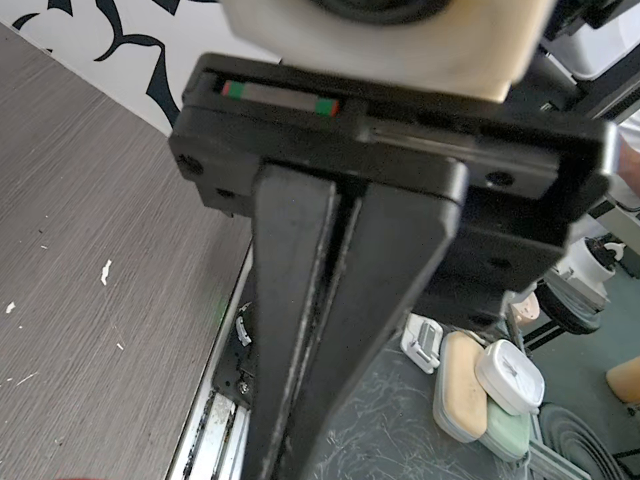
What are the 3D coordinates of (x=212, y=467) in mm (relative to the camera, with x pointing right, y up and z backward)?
(-110, -219, -430)

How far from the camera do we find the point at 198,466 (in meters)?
0.422

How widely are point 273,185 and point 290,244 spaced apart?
0.044 ft

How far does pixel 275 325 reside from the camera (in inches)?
3.95

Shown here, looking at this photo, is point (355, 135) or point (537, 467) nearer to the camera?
point (355, 135)

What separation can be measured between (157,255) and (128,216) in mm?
64

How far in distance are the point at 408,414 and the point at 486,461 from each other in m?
0.142

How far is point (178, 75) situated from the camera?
27.96 inches

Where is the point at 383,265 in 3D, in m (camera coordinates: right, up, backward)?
(0.012, -0.005, -0.100)

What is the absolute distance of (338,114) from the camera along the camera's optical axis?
4.34 inches

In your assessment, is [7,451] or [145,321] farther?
[145,321]

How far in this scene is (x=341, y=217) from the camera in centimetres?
10.9

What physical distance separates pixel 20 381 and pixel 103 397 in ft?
0.258

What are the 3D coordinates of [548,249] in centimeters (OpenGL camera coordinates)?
(5.4, -0.3, -12.3)

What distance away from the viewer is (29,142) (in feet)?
1.703

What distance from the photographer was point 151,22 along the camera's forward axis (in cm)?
66.8

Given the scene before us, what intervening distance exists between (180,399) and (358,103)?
42.0cm

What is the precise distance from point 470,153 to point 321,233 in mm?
38

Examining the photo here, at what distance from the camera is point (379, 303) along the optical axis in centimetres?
9.9

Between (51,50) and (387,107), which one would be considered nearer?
(387,107)

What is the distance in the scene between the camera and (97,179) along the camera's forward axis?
0.554 m

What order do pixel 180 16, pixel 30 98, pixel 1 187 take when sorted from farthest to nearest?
1. pixel 180 16
2. pixel 30 98
3. pixel 1 187

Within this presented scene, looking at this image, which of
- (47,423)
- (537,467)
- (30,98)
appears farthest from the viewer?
(537,467)
